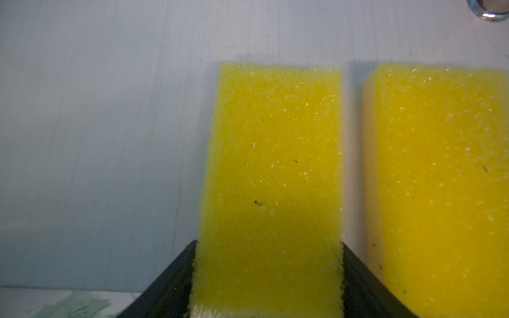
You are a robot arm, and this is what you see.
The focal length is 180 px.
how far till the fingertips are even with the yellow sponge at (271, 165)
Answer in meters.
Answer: 0.014 meters
